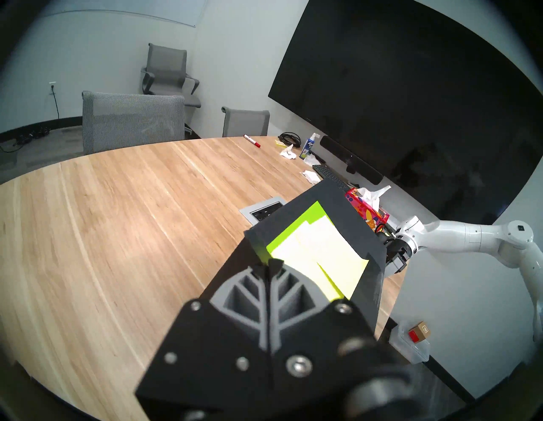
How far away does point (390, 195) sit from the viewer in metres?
1.299

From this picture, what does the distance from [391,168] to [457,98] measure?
51.5 centimetres

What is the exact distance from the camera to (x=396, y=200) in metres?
1.283

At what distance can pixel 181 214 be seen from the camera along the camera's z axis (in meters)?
0.620

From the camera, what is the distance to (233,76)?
1.846 metres

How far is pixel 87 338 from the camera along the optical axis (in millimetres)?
300

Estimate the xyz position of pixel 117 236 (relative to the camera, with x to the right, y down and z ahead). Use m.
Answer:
(-0.385, 0.070, 0.480)

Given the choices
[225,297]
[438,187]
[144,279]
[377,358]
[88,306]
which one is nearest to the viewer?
[377,358]

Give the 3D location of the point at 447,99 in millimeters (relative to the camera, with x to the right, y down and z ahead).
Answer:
(915, -564, 876)

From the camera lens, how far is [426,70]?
0.895m

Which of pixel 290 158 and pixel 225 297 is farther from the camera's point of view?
pixel 290 158

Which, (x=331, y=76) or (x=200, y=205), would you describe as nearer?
(x=200, y=205)

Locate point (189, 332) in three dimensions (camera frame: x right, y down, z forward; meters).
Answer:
(-0.028, 0.043, 0.067)

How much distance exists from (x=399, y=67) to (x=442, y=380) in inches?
94.95

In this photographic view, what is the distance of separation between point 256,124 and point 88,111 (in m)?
0.981

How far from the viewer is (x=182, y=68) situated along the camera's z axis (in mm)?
2100

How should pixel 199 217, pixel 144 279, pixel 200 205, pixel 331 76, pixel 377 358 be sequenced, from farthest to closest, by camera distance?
1. pixel 331 76
2. pixel 200 205
3. pixel 199 217
4. pixel 144 279
5. pixel 377 358

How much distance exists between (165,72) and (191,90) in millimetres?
326

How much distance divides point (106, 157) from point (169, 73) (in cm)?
192.9

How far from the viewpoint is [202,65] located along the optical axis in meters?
2.056

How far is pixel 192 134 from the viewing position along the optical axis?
242.1cm

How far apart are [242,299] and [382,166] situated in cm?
131.0

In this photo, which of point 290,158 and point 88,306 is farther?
point 290,158
